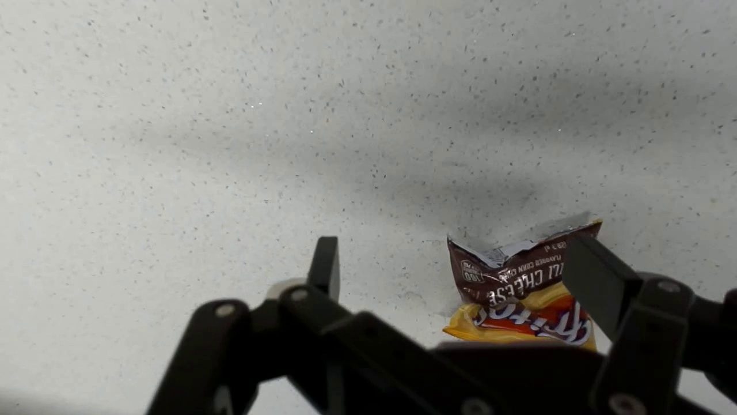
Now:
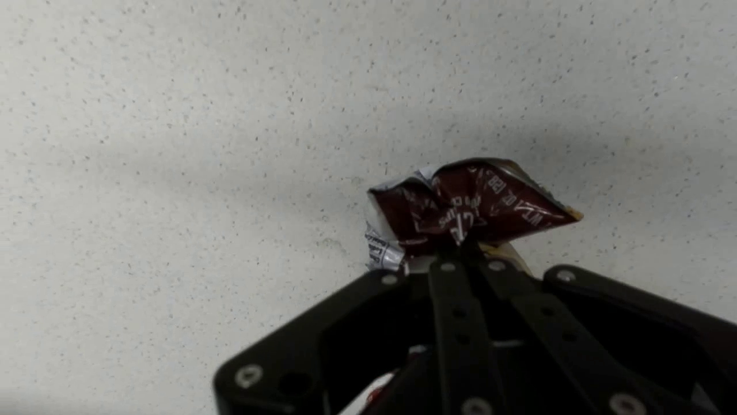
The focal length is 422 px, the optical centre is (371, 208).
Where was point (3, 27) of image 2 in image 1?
[123, 136]
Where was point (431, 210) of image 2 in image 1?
moved
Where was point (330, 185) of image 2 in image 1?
[405, 254]
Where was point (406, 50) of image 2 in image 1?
[475, 139]
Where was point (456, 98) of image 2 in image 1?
[524, 178]
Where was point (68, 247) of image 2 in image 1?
[176, 307]
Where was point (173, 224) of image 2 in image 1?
[265, 288]
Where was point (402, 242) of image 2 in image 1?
moved
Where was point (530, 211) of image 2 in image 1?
moved
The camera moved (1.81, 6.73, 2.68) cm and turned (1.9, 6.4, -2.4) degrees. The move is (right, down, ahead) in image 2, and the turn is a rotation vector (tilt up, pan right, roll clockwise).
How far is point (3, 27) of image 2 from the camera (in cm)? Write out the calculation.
In image 1: (123, 136)
Lens distortion: small
With the camera's turn undone = (123, 136) rotated by (-1.9, -6.4, 2.4) degrees = (60, 133)
Shift in y = 133 - 27 = 106 px
Pixels from centre = 133 - 208 = -75 px
Depth = (focal length * move down - pixels from centre * move ahead) / shift = (422 * 6.73 - (-75) * 2.68) / 106 = (2840.06 - (-201)) / 106 = 3041.06 / 106 = 28.7 cm
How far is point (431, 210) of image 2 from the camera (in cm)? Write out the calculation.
In image 1: it moved, so can't triangulate
Depth by eye ~ 15.1 cm
